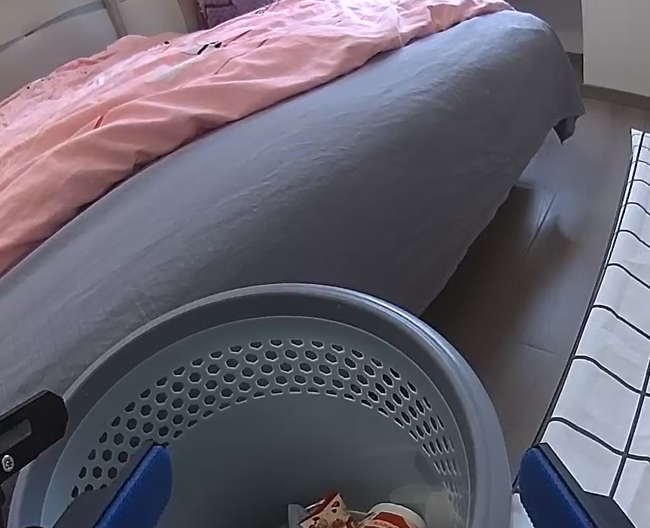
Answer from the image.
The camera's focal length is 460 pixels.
Give me the range from the camera to the spot at pixel (185,349). [inches] Answer in JSON.
=> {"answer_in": 11.9}
How far away does the spot at pixel (283,138) sit from the point where this was shot in inches? Answer in JSON.
=> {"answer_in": 18.0}
Of the spot at pixel (71,464) and the spot at pixel (487,207), is the latter farther from the camera? Answer in JSON.
=> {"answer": true}
Calculate the distance from the spot at pixel (387,356) to the spot at pixel (71,464). [inches] Answer in JSON.
=> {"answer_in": 8.3}
Which of the two, the spot at pixel (450,313) or the spot at pixel (410,413), is further from the camera? Answer in JSON.
=> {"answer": "spot at pixel (450,313)"}
Let me know the depth of the spot at pixel (387,356). [inches] Answer in JSON.
=> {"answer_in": 10.2}
Can you measure the spot at pixel (283,138) to the spot at pixel (410,413) in inches? Answer in JSON.
=> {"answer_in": 12.0}
Work out how far the spot at pixel (487,207) is from the spot at pixel (450,313). [inches] Answer in JSON.
=> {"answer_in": 11.1}
